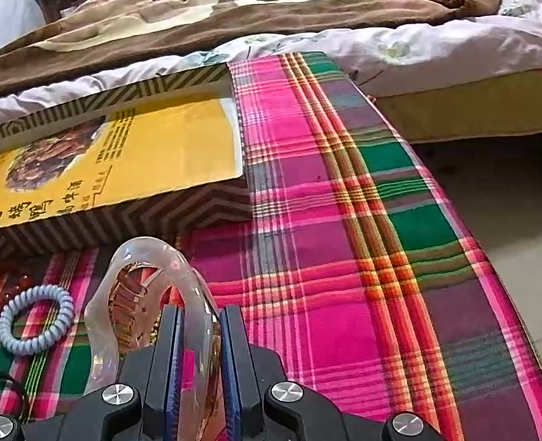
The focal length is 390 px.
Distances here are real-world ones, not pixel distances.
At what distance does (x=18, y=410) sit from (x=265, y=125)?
0.987 feet

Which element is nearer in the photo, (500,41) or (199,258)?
(199,258)

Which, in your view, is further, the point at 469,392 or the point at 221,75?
the point at 221,75

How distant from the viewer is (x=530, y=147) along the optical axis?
110.5cm

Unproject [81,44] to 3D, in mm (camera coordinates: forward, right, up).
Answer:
(908, -502, 491)

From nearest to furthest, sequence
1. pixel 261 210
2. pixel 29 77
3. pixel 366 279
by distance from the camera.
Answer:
pixel 366 279, pixel 261 210, pixel 29 77

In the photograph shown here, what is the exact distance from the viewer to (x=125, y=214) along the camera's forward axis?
0.773ft

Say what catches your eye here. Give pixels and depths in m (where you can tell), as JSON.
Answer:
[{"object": "yellow-lined box", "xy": [137, 149], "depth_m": 0.343}, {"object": "plaid-covered table", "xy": [359, 301], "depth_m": 0.198}, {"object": "bed", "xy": [264, 2]}]

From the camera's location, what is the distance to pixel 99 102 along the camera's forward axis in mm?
407

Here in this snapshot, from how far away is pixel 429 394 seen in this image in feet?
0.505

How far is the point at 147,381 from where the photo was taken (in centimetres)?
8.1

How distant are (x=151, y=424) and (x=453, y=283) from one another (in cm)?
17.9

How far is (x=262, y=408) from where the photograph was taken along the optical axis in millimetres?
77

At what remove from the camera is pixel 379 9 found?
87.5 centimetres

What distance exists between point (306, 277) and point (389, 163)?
0.404 feet

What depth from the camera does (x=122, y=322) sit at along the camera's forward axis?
130 mm

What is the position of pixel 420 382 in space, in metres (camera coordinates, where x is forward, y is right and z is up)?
(0.160, 0.071, -0.073)

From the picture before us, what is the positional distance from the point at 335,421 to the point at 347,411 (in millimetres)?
97
